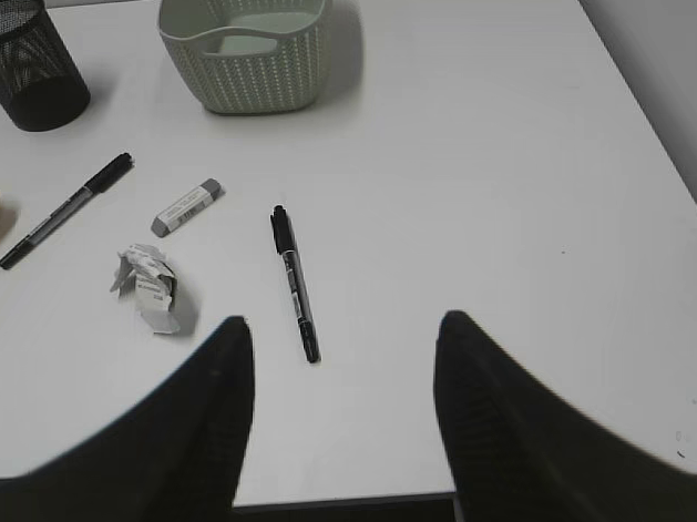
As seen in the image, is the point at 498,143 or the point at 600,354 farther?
the point at 498,143

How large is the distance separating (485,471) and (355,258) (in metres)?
0.328

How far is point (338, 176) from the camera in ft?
1.533

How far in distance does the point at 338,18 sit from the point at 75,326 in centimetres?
42.9

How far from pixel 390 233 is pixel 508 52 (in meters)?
0.263

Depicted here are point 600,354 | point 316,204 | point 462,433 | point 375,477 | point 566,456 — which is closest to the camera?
point 566,456

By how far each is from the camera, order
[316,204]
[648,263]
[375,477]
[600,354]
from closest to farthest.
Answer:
[375,477], [600,354], [648,263], [316,204]

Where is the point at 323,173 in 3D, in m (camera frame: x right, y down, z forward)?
(-0.022, -0.076, 0.471)

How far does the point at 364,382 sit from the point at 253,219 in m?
0.169

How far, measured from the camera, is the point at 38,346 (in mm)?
390

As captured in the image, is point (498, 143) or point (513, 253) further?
point (498, 143)

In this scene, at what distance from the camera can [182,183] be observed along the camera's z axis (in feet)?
1.561

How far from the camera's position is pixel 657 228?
41.1cm

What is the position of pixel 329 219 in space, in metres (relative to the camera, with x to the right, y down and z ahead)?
(-0.015, -0.033, 0.439)

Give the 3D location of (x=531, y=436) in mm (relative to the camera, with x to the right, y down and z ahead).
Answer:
(25, 24, 75)

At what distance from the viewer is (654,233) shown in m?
0.408

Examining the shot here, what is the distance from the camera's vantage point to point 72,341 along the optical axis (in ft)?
1.280

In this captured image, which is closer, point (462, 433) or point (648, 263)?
point (462, 433)

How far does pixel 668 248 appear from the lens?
1.311ft

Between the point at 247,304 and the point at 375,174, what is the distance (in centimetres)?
15.9

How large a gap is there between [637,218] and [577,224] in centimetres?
4.5

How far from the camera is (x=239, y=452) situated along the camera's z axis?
0.360 ft

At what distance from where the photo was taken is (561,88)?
1.686ft
